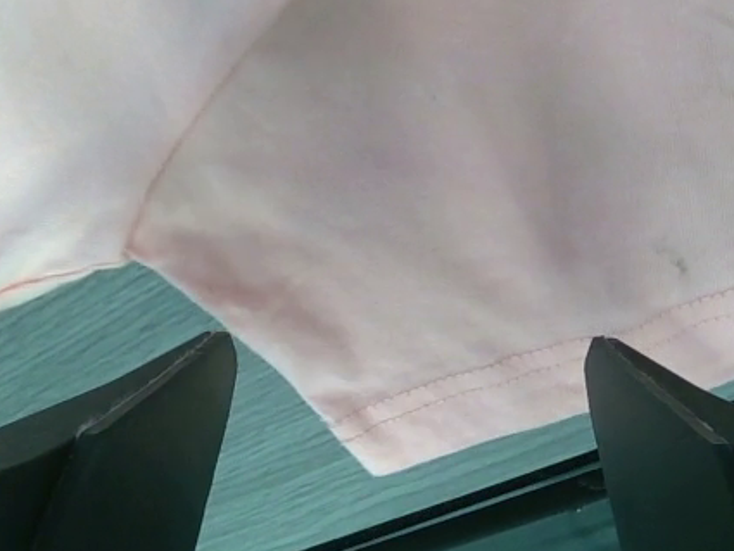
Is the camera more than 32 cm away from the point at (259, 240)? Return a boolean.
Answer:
false
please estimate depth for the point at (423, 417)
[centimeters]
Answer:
The camera is 19.6 cm from the point at (423, 417).
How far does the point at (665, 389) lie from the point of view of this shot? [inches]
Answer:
Estimated at 4.2 in.
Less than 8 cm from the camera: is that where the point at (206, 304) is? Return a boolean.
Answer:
false
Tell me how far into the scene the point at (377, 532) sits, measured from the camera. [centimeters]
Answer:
Approximately 22.4 cm.
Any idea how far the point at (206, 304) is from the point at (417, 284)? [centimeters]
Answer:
Approximately 6.0 cm.
